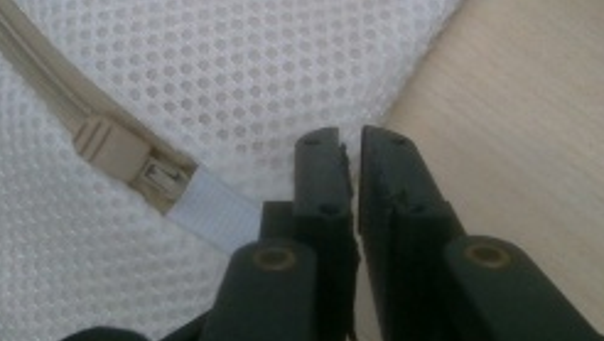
1. ok so the spot at (502,15) and the spot at (396,148), which one is further away from the camera in this shot
(A) the spot at (396,148)
(B) the spot at (502,15)
(B) the spot at (502,15)
2. How far does the spot at (249,143) lie from the point of view of this shot?
(A) 5.1 centimetres
(B) 11.0 centimetres
(B) 11.0 centimetres
3. What distance separates the spot at (18,42) from the spot at (396,148)?
(A) 5.7 centimetres
(B) 3.2 centimetres
(C) 10.3 centimetres
(C) 10.3 centimetres
4. Is the spot at (396,204) nearer the camera than the spot at (205,60), or is it the reverse?
(A) the spot at (205,60)
(B) the spot at (396,204)
(B) the spot at (396,204)
5. Estimate, in the real 3D scene, the distance from the spot at (205,60) to the spot at (249,143).
(A) 2.6 centimetres
(B) 5.0 centimetres
(A) 2.6 centimetres
